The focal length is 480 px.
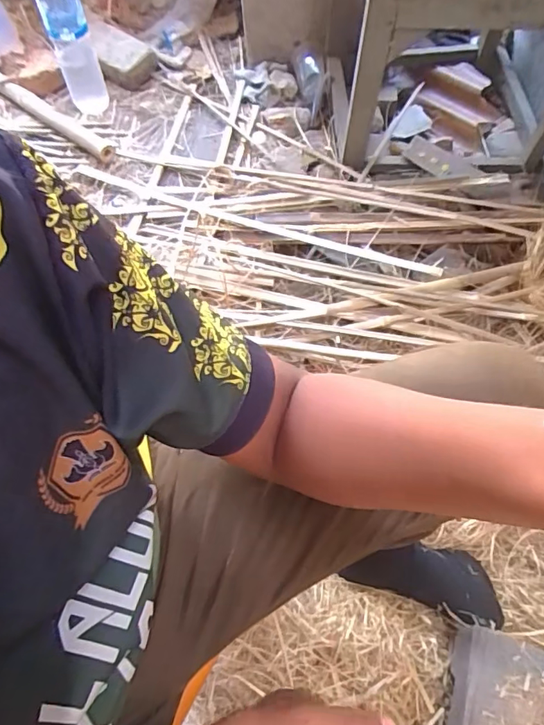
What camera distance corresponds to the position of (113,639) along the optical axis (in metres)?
0.31

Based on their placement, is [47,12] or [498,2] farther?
[47,12]

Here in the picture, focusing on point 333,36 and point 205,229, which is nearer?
point 205,229

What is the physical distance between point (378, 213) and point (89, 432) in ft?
2.79

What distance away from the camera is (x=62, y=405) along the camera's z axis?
247 mm

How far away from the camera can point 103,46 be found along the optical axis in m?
1.16

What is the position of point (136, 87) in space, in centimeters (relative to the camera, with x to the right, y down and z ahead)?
(-32.7, -66.7, 119.7)

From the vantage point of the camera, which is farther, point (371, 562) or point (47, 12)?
point (47, 12)

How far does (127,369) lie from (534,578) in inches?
27.25

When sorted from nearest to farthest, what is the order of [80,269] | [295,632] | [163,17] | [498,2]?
[80,269], [295,632], [498,2], [163,17]

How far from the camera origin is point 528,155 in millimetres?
1028

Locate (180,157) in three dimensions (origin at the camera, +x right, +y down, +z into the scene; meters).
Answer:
(-0.199, -0.447, 1.069)

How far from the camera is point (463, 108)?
1.17 m

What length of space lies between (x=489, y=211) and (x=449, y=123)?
0.32 metres

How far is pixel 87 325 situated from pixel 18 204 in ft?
0.19

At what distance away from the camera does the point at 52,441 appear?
9.74 inches

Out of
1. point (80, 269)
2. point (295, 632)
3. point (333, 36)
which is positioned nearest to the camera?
point (80, 269)

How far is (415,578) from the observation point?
26.34 inches

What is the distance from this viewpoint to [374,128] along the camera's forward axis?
118.0cm

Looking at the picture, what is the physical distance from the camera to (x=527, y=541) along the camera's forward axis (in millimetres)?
699

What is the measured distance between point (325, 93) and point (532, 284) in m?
0.66

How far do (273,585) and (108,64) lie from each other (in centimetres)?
124.1

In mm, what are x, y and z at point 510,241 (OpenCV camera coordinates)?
(477, -240, 938)
